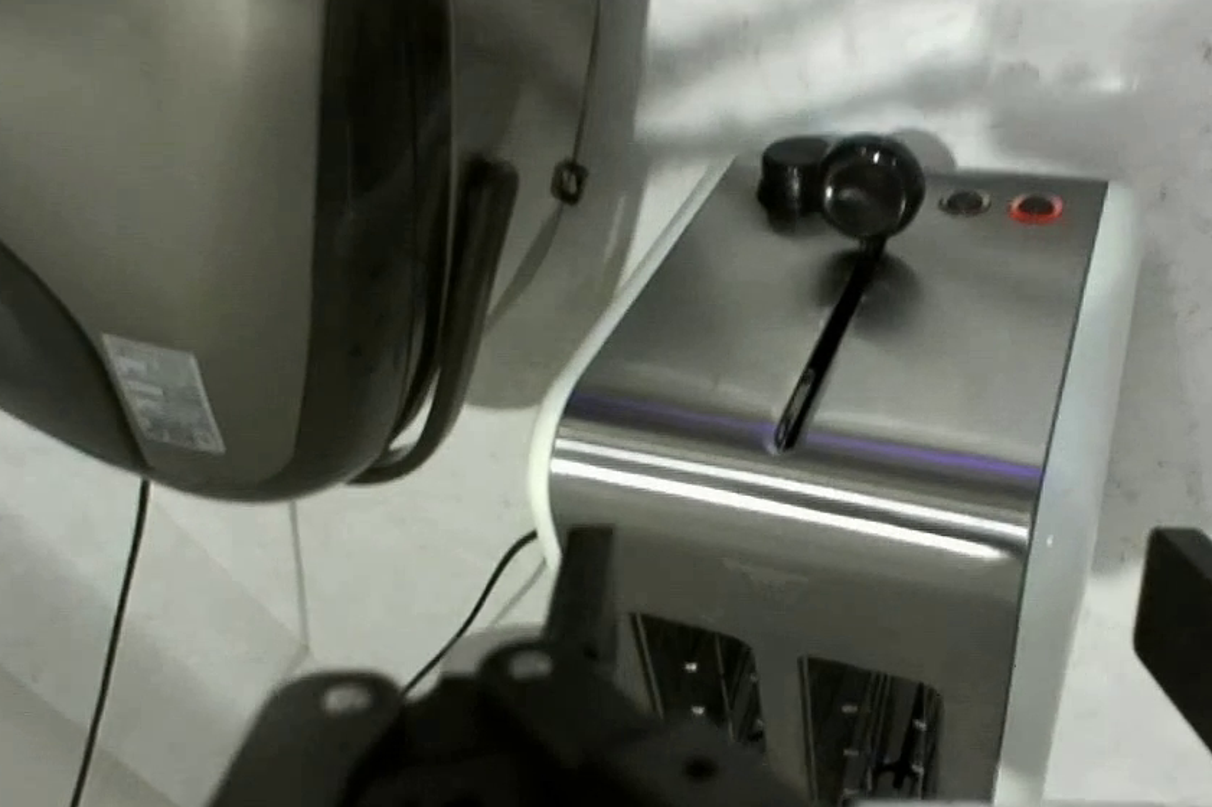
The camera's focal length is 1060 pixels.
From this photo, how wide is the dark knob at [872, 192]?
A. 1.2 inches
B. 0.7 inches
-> A
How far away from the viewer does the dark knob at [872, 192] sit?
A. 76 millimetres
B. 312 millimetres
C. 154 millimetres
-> B
